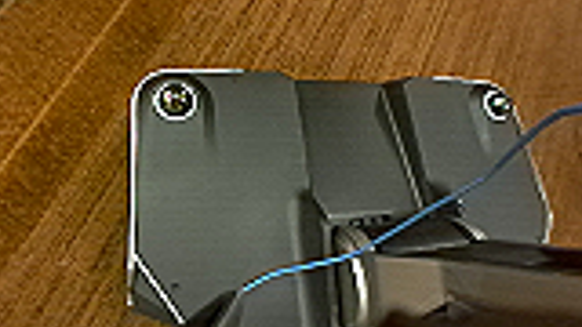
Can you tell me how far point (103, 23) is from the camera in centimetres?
70.5

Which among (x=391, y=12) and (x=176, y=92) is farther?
(x=391, y=12)

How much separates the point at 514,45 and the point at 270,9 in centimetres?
80.8

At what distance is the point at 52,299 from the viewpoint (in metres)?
0.60

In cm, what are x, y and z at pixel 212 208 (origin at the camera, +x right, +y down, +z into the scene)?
(-9.8, 5.7, 41.1)

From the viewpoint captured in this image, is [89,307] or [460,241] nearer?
[460,241]

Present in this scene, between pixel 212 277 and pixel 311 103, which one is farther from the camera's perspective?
pixel 311 103

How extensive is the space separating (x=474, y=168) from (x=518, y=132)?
5.09 inches

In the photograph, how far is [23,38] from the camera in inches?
25.91

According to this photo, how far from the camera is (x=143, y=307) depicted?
38.1 cm

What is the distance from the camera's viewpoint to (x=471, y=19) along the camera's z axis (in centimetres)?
103.7

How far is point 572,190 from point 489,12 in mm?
611

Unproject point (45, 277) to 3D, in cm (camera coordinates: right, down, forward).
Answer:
(-45.3, 21.2, 60.1)

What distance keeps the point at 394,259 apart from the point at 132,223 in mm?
297

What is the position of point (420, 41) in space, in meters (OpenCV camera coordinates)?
(0.375, -0.355, 0.962)

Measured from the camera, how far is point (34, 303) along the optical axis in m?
0.59

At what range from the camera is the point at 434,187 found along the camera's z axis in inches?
20.29

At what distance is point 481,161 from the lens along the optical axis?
0.56 metres

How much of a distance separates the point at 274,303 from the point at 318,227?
104 millimetres

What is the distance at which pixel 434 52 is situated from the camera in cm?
97.1

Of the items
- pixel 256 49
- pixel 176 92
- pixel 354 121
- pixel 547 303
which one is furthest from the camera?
pixel 256 49

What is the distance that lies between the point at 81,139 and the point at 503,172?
0.79 meters

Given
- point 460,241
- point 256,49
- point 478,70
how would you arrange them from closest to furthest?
point 460,241, point 256,49, point 478,70
